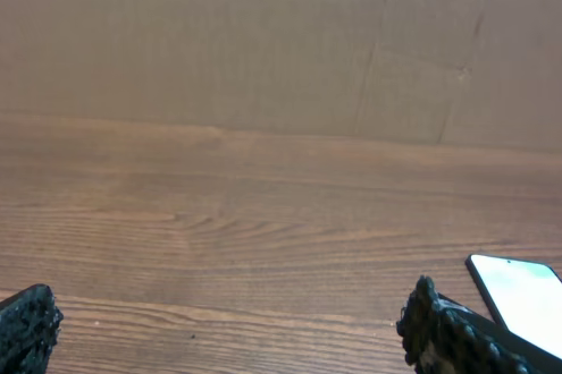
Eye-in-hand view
Up or down in image to aim the fingers at the phone at (535, 308): Down
gripper advance to level with the phone at (535, 308): 15.6 cm
sideways move to the phone at (535, 308): 25.1 cm right
